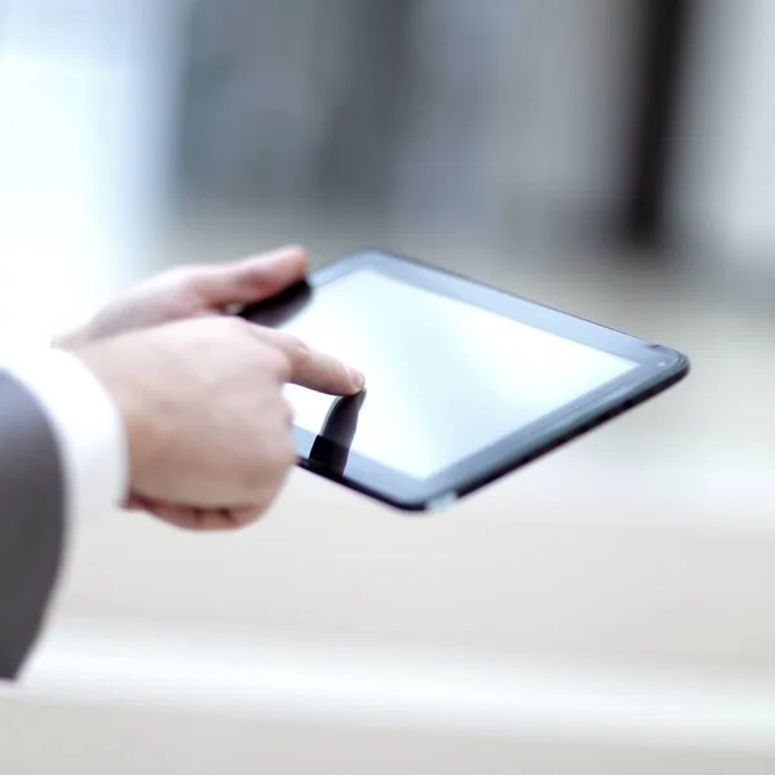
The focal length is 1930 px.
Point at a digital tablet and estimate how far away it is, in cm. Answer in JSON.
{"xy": [451, 379], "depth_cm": 110.5}
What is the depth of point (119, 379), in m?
0.969
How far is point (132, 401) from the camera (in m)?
0.965
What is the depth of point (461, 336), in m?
1.136
